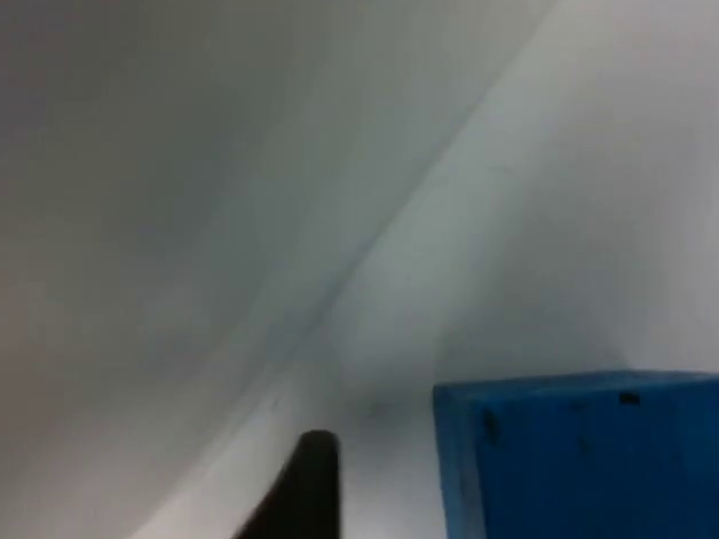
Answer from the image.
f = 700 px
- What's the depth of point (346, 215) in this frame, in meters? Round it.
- roughly 0.16 meters
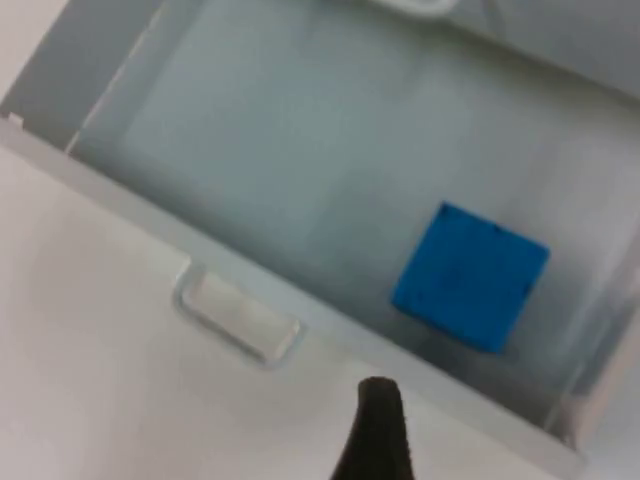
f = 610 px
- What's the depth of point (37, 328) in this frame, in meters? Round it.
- roughly 0.34 meters
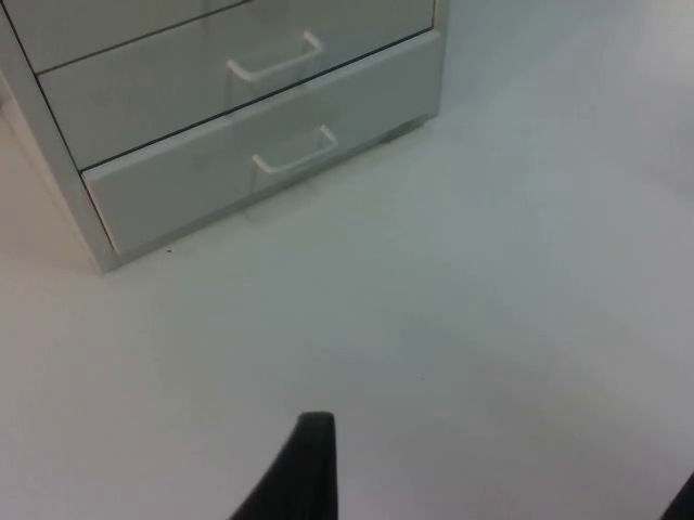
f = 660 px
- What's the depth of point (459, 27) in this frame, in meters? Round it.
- roughly 0.76 meters
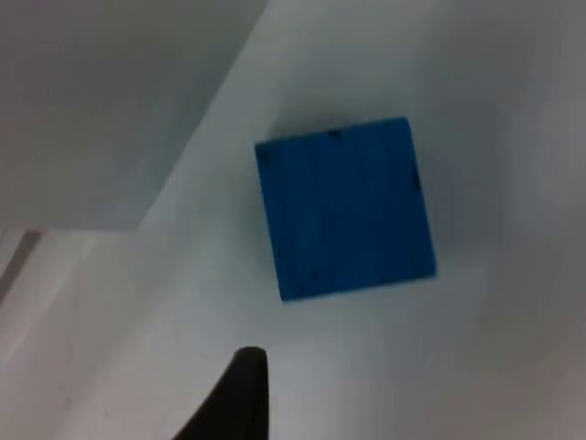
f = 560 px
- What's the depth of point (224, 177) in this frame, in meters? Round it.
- roughly 0.22 meters
